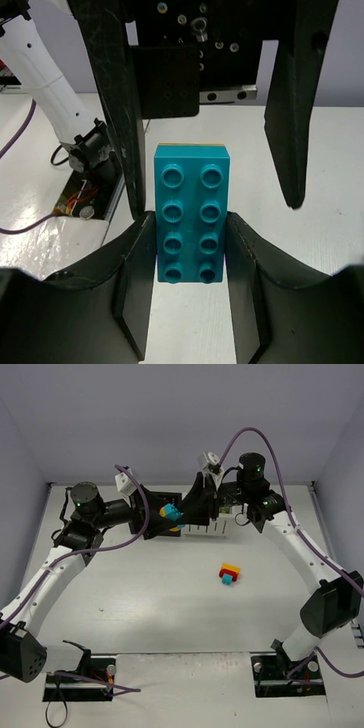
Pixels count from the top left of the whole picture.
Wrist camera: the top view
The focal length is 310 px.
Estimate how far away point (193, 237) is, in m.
0.138
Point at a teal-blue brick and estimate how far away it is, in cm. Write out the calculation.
Position in the image: (186, 215)
Edge pixels: (192, 145), (192, 282)
Size in the image = 282 - 145 = 137 px
Actual size: about 6.4 cm
Distance from the camera = focal length * actual size / size in the image = 310 * 6.4 / 137 = 14.5 cm
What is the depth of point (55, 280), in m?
0.069
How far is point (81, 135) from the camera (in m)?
0.520
